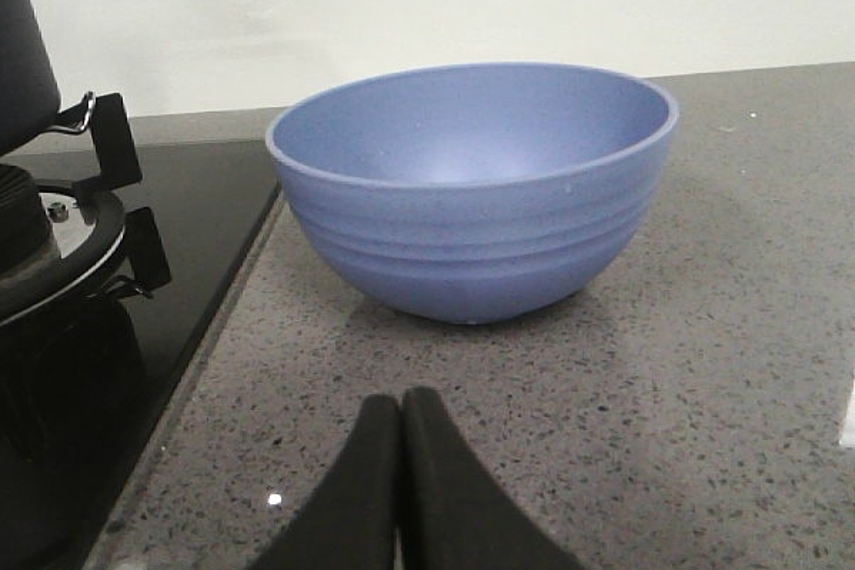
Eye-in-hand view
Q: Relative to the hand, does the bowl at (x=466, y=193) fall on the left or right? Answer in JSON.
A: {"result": "right"}
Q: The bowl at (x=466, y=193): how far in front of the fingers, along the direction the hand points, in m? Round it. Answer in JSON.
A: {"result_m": 0.09}
